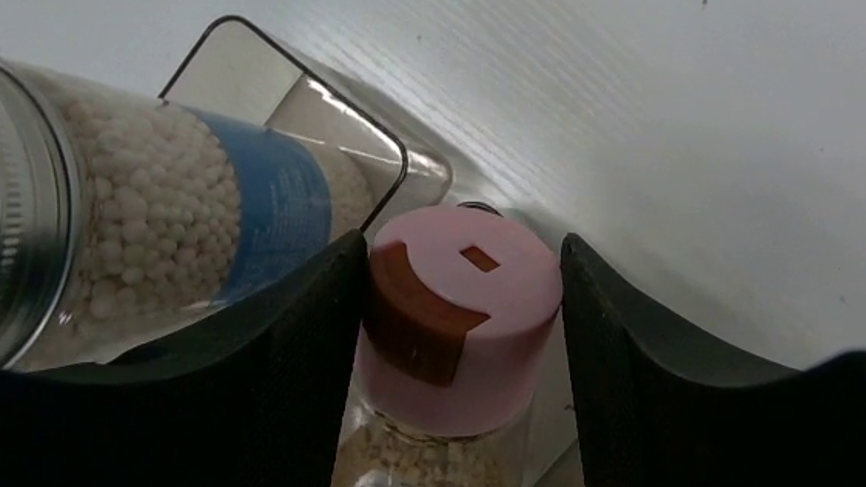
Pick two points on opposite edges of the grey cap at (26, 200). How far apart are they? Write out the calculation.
Real size ~ 4.1 cm
Endpoints: (26, 90), (26, 349)
Size in pixels = 349 - 90 = 259 px
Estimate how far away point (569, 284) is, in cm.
12.2
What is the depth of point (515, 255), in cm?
13.7
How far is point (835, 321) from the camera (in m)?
0.202
